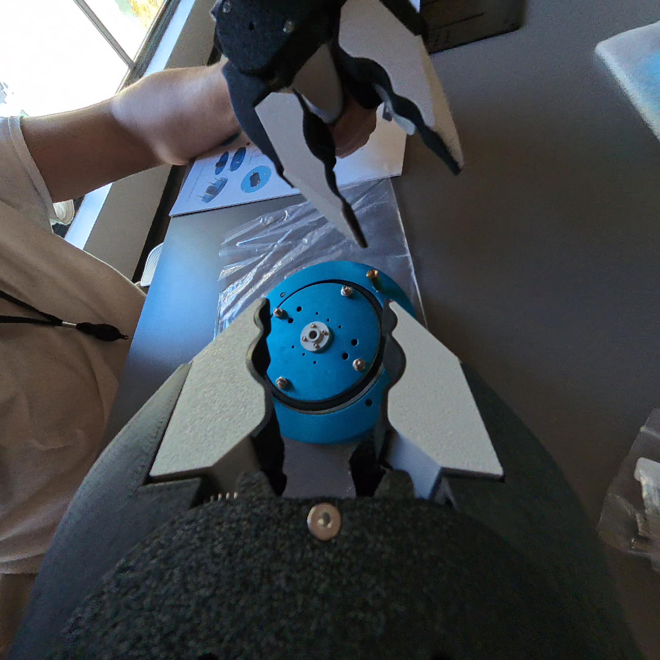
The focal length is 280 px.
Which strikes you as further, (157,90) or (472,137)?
(157,90)

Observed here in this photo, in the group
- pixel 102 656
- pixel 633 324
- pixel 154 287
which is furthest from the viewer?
pixel 154 287

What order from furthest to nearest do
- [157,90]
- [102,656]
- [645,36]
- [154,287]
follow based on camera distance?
[157,90], [154,287], [645,36], [102,656]

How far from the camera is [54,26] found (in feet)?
5.43

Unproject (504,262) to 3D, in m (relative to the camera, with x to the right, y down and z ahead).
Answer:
(0.113, -0.043, 0.179)

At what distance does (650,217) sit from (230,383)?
24.0 cm

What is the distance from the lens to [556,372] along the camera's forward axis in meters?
0.15

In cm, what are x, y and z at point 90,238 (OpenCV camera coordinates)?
(-122.6, -47.0, 141.6)

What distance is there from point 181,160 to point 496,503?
0.50 meters

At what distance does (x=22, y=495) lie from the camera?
30.6 cm

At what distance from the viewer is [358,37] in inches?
5.57

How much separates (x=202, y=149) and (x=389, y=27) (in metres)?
0.33

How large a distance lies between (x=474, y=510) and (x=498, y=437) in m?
0.02

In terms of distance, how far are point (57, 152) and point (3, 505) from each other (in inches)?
16.32

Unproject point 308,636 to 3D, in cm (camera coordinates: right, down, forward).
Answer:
(-0.3, 4.2, 3.8)

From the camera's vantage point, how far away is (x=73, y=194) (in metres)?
0.39

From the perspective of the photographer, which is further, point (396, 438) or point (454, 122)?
point (454, 122)

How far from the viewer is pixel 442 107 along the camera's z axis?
0.14 m

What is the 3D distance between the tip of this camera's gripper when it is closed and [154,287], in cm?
25.2

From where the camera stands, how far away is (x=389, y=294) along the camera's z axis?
17.2 cm

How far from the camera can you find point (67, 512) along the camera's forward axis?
54 millimetres

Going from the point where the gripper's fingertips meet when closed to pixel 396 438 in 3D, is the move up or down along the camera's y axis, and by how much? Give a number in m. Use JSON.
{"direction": "down", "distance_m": 0.042}

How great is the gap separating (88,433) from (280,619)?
0.42 metres

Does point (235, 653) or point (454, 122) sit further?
point (454, 122)

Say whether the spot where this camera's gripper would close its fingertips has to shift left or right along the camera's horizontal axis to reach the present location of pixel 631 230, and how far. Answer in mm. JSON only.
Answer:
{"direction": "right", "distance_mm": 174}

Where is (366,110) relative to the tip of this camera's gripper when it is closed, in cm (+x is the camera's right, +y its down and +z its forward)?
(2.7, -14.4, 4.8)

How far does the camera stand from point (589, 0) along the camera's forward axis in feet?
0.77
